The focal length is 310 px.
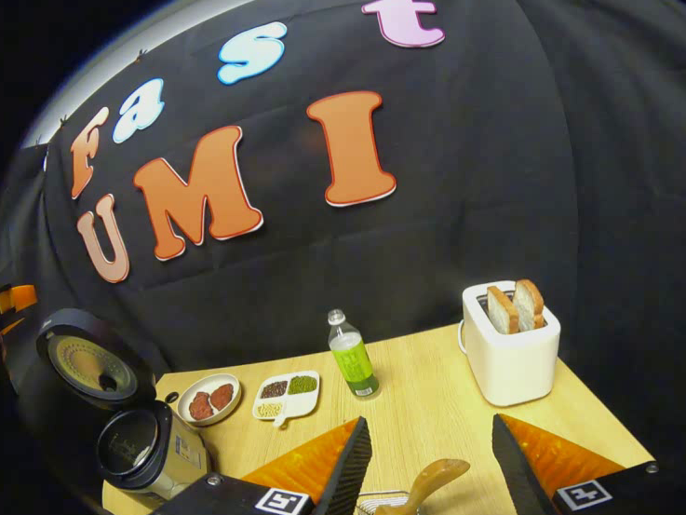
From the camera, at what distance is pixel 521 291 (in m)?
0.40

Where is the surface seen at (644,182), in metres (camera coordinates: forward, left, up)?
(0.392, -0.645, 0.233)

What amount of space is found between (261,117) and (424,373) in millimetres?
776

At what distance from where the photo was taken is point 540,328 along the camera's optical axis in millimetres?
341

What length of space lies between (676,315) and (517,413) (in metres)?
0.47

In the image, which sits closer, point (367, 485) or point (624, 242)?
point (367, 485)

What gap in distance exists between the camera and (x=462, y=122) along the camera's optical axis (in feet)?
2.06

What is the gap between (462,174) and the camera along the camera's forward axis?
65.9 centimetres

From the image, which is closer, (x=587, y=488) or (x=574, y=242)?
(x=587, y=488)

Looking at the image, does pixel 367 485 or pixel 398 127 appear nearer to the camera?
pixel 367 485

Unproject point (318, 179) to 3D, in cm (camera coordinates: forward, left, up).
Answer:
(69.3, 6.5, 21.0)

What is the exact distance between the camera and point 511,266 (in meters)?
0.71

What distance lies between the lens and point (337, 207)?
2.315ft

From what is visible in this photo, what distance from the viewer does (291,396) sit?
1.920 feet

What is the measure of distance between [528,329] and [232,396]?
2.227 ft

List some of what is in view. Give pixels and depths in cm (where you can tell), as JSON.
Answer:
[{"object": "white toaster", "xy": [511, 348], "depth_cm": 34.4}, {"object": "small plate", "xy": [208, 399], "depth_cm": 64.4}, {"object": "cooker", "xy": [146, 446]}, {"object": "green-labelled bottle", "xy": [352, 356], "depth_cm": 50.4}, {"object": "wooden spoon", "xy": [421, 497]}, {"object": "wooden table", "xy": [430, 395], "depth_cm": 48.3}]

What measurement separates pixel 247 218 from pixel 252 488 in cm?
71.6

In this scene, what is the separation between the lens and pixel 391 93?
0.62 meters
